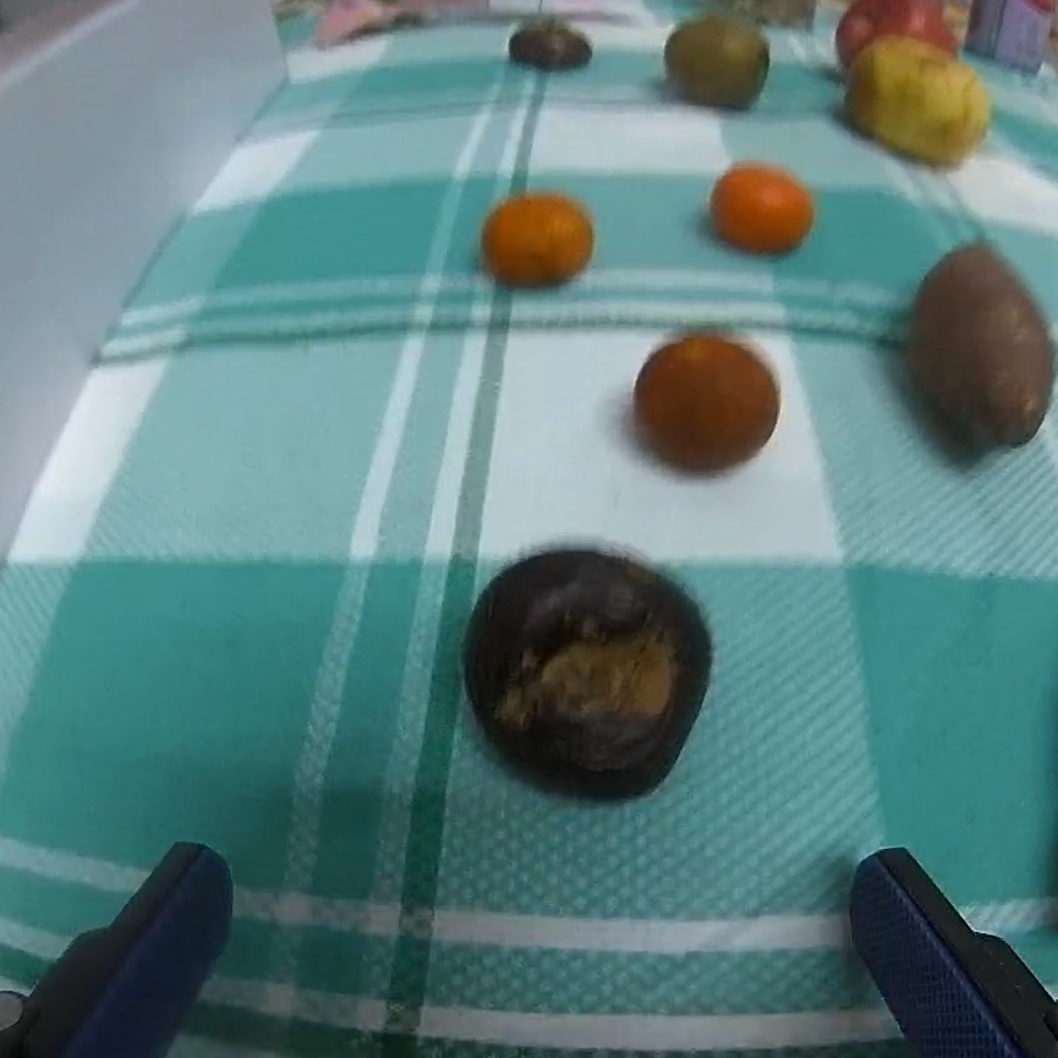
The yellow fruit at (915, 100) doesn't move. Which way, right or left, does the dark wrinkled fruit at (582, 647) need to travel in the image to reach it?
Right.

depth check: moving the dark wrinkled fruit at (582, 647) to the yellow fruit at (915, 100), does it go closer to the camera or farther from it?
Farther.

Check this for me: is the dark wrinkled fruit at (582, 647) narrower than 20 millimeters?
No.

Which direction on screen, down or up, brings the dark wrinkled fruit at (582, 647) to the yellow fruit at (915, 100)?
Up.

